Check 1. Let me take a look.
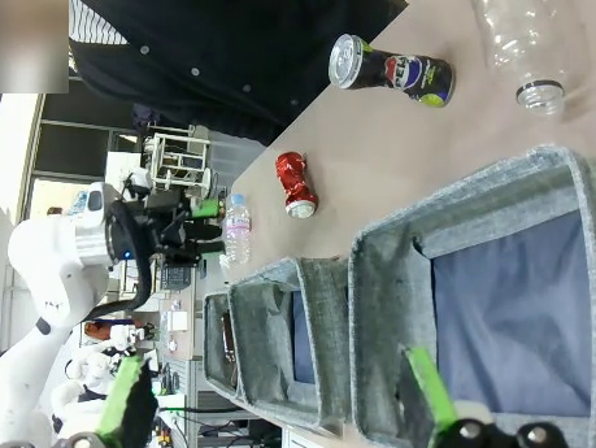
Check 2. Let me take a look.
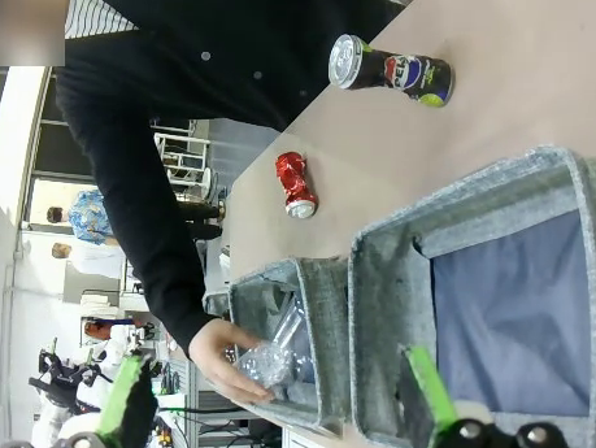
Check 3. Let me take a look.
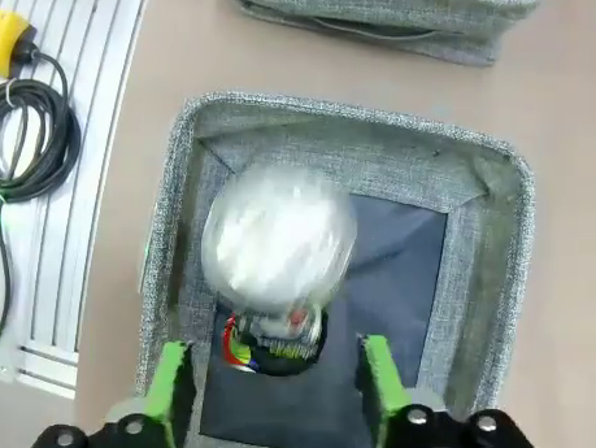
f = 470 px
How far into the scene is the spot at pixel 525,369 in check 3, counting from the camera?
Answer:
~0.344 meters
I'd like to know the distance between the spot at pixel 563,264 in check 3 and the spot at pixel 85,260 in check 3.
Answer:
~0.473 meters
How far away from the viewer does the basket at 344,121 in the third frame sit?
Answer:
~0.271 meters
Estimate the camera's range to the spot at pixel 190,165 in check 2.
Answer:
~5.487 meters
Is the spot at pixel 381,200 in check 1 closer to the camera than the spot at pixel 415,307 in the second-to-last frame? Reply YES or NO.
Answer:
NO
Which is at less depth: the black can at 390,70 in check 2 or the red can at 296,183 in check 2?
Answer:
the black can
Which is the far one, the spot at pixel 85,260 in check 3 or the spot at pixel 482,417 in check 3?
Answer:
the spot at pixel 85,260 in check 3
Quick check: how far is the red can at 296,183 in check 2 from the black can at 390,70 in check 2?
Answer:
~0.367 meters
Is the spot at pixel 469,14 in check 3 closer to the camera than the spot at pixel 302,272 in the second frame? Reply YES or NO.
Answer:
YES
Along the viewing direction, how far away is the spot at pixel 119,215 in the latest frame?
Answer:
~0.342 meters
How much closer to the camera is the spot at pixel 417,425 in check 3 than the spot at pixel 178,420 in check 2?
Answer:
2.123 meters
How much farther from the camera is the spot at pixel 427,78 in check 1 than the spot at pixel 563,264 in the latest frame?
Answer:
0.124 meters
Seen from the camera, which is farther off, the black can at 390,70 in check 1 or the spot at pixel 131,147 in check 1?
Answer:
the spot at pixel 131,147 in check 1
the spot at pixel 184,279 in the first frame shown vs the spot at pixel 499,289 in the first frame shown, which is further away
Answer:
the spot at pixel 184,279 in the first frame shown
